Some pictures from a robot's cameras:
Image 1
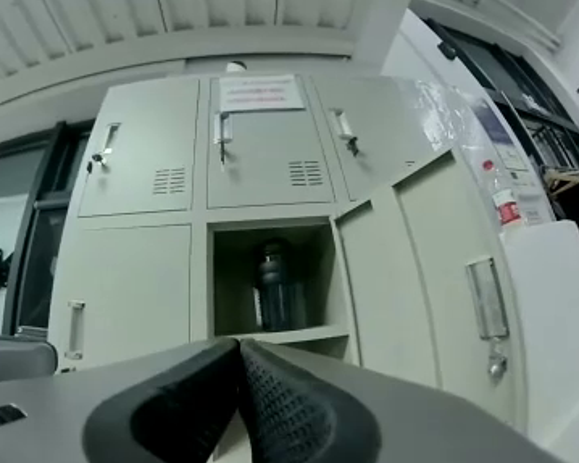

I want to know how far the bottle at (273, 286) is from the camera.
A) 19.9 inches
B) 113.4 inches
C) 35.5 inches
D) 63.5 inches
A
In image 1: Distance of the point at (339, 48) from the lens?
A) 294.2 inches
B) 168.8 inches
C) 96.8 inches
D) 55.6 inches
D
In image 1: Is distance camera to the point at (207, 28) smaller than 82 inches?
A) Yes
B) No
A
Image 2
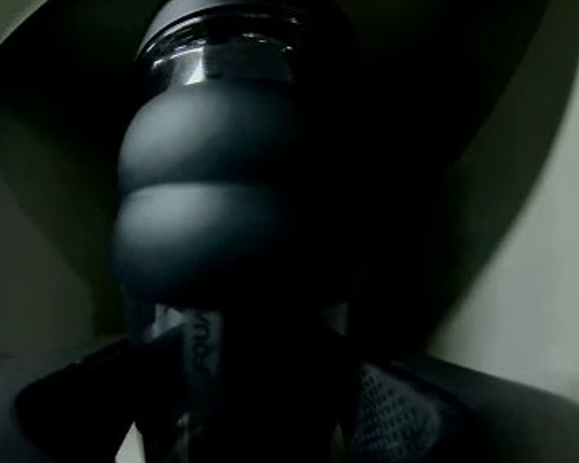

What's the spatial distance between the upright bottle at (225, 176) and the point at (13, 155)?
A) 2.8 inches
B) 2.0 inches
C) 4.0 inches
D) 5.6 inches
D
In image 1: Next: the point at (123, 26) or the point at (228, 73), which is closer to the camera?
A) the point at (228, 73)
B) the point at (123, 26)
A
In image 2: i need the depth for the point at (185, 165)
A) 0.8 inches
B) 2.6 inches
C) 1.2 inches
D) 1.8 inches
B
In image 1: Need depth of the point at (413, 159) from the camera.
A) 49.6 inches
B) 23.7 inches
B
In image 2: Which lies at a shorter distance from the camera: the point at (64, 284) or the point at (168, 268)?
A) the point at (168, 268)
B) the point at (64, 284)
A
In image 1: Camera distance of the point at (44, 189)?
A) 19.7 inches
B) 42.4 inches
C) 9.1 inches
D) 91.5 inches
B
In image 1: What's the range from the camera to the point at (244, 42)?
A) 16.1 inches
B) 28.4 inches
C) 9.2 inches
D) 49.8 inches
D
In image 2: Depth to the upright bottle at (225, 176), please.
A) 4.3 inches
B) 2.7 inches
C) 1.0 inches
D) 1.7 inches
B
